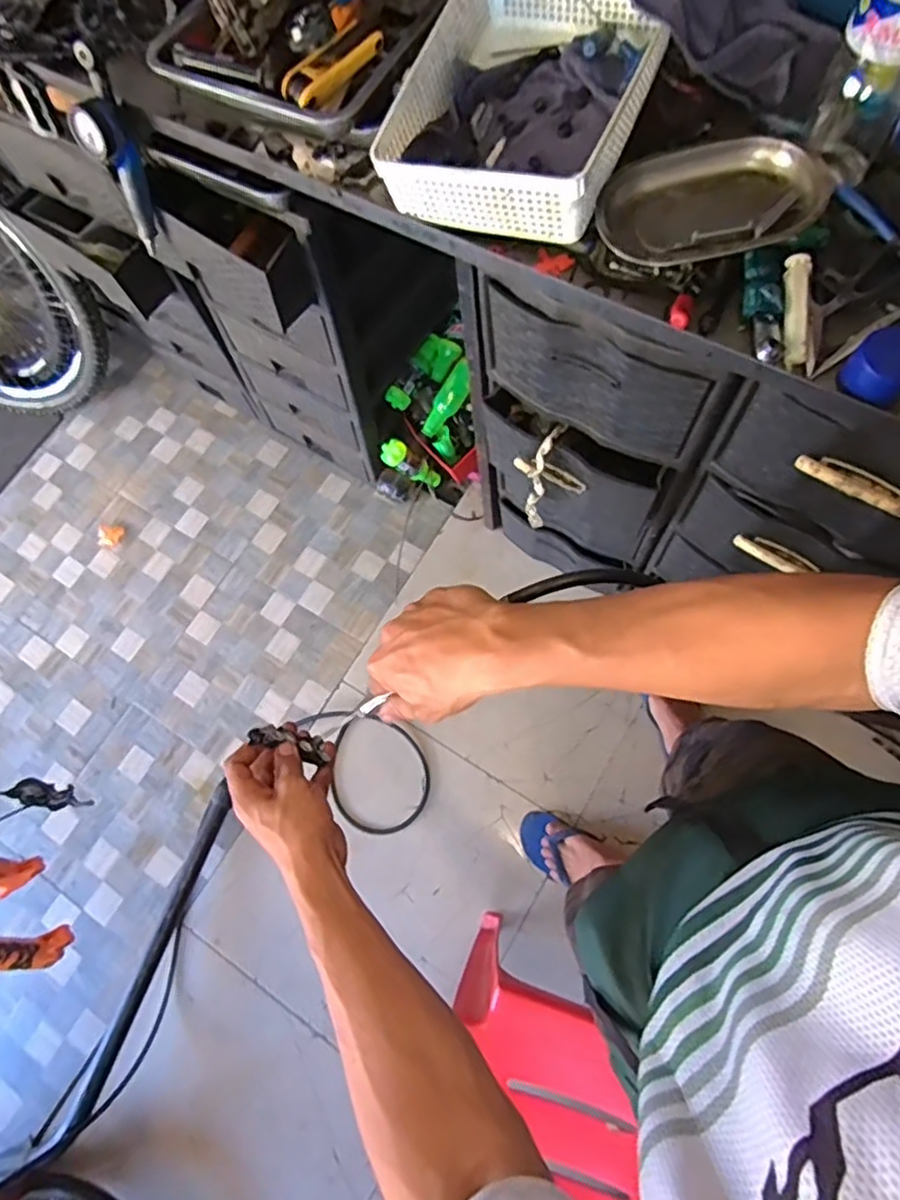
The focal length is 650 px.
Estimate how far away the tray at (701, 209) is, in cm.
68.7
